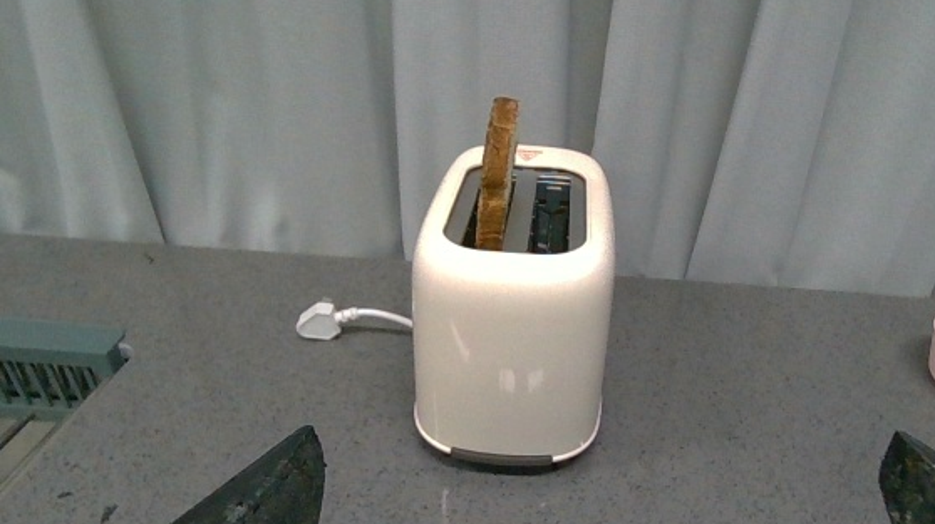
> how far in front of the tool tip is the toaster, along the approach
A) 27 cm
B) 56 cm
A
